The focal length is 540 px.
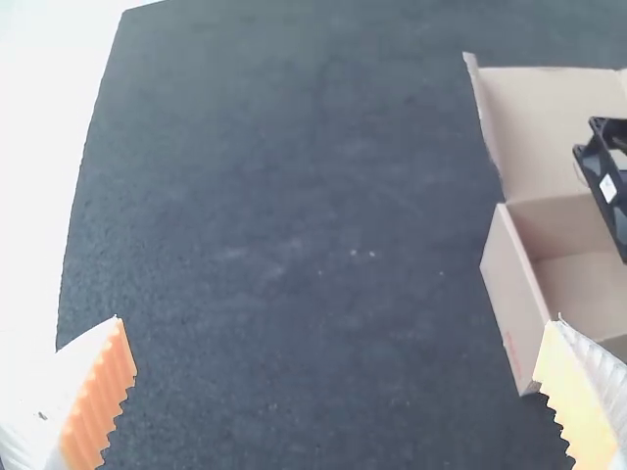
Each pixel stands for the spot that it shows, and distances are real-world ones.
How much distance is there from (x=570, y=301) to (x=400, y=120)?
27.5cm

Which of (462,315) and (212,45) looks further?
(212,45)

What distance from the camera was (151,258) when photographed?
484mm

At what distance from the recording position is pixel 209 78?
650 millimetres

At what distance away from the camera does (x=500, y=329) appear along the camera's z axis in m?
0.431

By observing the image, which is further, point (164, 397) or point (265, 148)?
point (265, 148)

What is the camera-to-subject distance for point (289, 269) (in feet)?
1.549

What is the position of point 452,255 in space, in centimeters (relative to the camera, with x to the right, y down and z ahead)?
(10.2, 0.9, 47.6)

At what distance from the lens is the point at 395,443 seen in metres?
0.377

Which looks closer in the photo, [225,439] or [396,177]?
[225,439]

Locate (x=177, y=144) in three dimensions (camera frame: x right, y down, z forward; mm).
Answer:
(-180, -113, 577)

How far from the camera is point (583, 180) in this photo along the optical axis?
15.59 inches

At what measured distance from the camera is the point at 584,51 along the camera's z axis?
0.687m

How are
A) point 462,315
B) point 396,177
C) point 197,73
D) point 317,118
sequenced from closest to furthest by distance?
point 462,315
point 396,177
point 317,118
point 197,73

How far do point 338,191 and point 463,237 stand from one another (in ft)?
0.424

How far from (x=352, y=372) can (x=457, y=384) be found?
8.3cm

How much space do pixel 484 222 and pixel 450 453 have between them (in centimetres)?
22.4

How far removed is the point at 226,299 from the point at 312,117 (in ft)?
0.794

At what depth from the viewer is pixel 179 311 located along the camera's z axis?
1.471 ft

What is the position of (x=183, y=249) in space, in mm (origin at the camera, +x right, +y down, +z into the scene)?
(-144, 4, 489)

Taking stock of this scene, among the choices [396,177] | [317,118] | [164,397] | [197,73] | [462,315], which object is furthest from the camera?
[197,73]

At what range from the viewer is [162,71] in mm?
670

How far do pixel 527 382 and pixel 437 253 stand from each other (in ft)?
0.495
